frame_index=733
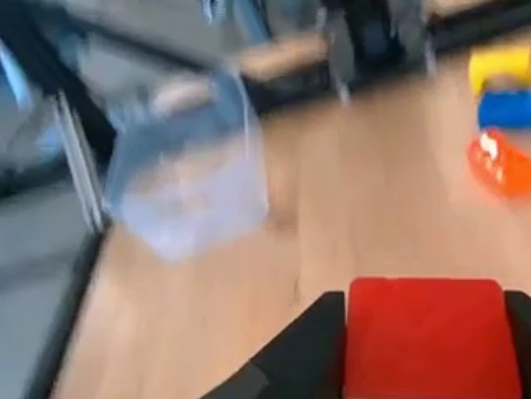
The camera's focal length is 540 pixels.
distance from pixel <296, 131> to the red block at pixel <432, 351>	21.9 inches
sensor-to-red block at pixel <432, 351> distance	3.4 inches
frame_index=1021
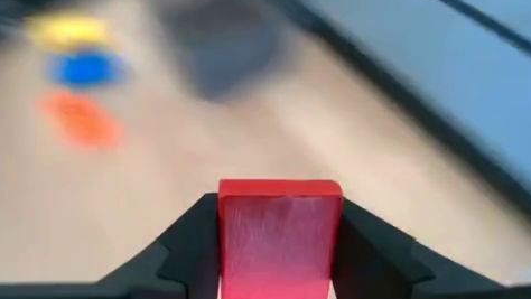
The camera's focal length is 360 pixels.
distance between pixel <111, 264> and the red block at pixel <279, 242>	10.5 inches
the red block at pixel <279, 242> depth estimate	3.7 inches
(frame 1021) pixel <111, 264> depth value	12.1 inches
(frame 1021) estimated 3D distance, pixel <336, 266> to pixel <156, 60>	16.0 inches
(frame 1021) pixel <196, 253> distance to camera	2.8 inches
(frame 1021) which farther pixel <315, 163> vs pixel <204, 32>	pixel <204, 32>
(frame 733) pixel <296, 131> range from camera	24.9 inches
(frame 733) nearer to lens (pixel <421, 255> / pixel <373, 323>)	pixel <373, 323>
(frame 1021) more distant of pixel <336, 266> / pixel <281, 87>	pixel <281, 87>
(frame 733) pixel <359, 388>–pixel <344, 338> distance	0.4 inches
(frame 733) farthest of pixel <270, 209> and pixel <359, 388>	pixel <270, 209>
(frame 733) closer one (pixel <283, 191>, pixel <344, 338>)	pixel <344, 338>
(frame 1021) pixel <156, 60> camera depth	17.3 inches
